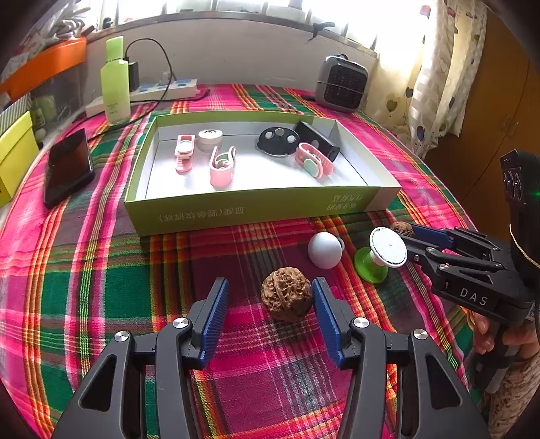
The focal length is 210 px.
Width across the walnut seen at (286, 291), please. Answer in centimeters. 2.8 cm
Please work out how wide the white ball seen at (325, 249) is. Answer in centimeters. 2.4 cm
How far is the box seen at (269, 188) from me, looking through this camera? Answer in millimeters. 134 mm
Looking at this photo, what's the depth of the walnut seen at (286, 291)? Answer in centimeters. 10.9 cm
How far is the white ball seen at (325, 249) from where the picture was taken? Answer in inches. 5.3 in
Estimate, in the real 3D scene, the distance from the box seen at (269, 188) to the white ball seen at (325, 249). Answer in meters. 0.055 m
